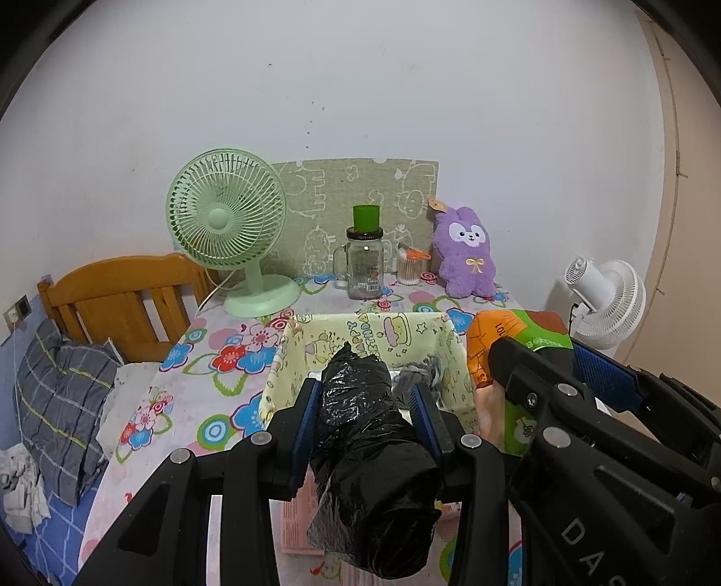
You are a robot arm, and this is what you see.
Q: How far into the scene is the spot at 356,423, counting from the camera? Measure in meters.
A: It's 0.100 meters away.
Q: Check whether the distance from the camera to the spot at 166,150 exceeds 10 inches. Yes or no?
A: yes
